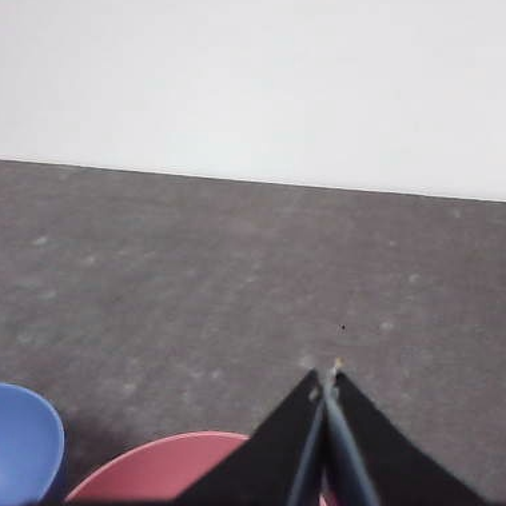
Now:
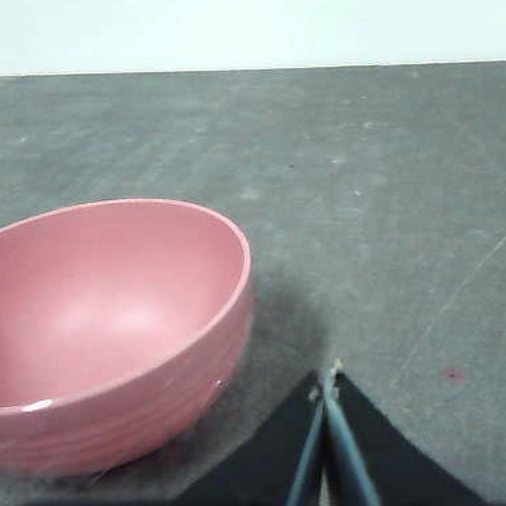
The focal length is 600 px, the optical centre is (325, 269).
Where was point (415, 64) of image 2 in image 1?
[457, 198]
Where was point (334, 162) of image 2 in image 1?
[383, 326]
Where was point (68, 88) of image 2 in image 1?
[130, 192]
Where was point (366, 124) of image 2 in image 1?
[412, 278]
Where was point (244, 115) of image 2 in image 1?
[298, 251]
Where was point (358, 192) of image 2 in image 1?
[407, 372]
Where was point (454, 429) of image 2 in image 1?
out of view
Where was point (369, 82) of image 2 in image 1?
[413, 217]
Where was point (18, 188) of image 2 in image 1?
[91, 327]
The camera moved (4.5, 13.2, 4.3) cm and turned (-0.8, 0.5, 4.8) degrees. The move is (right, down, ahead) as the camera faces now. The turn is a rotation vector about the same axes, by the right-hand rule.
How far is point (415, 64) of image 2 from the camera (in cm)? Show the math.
Match in image 1: (457, 198)
Lens distortion: small
Without the rotation = (457, 198) rotated by (0.8, -0.5, -4.8) degrees = (445, 179)
Shift in y = 179 - 64 = 115 px
Pixels from centre = 179 - 269 = -90 px
Depth = (focal length × move down - pixels from centre × move ahead) / shift = (600 × 13.2 - (-90) × 4.3) / 115 = (7920 - (-387)) / 115 = 8307 / 115 = 72.2 cm
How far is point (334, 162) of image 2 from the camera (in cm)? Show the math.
Match in image 1: (383, 326)
Lens distortion: small
Without the rotation = (383, 326) rotated by (0.8, -0.5, -4.8) degrees = (382, 313)
Shift in y = 313 - 162 = 151 px
Pixels from centre = 313 - 269 = 44 px
Depth = (focal length × move down - pixels from centre × move ahead) / shift = (600 × 13.2 - 44 × 4.3) / 151 = (7920 - 189.2) / 151 = 7730.8 / 151 = 51.2 cm
